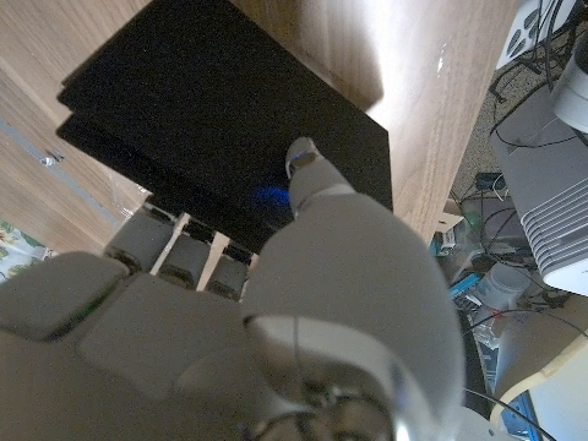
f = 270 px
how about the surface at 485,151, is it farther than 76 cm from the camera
Yes.
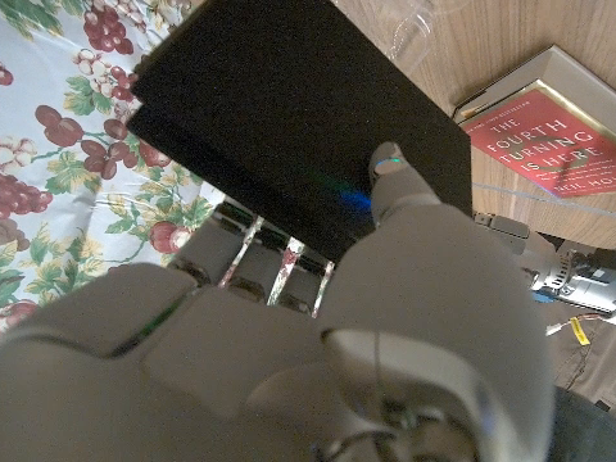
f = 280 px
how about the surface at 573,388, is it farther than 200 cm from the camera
No.
